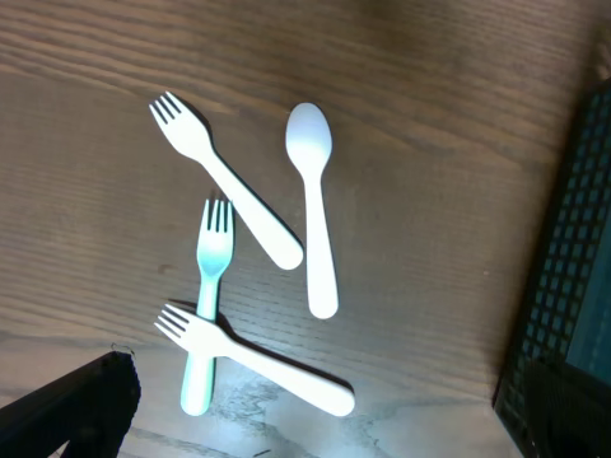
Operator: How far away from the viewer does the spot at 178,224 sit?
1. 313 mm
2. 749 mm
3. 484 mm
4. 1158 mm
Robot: 1.
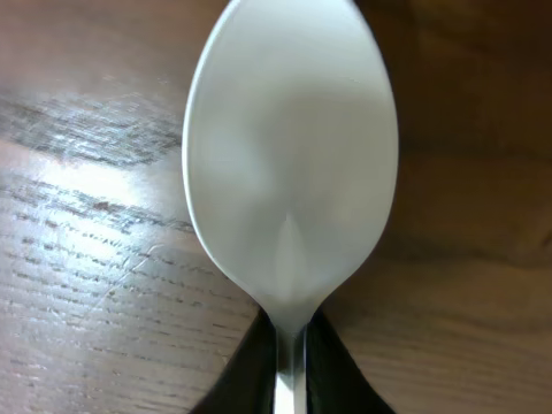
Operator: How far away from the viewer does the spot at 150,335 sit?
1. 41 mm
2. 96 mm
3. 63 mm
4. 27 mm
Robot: 2.
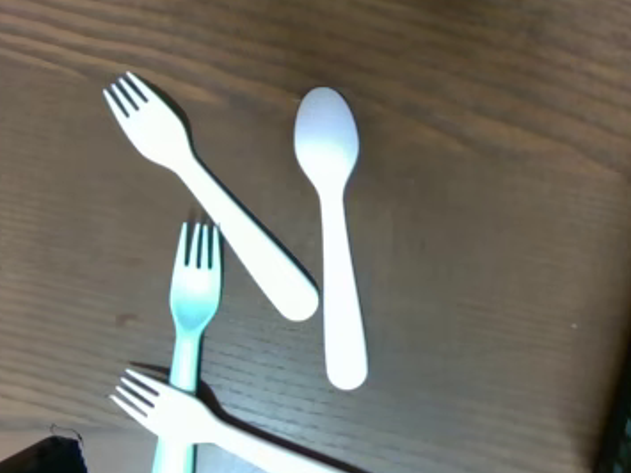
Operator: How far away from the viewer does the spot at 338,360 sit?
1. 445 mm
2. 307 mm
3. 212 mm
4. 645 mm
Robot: 2.
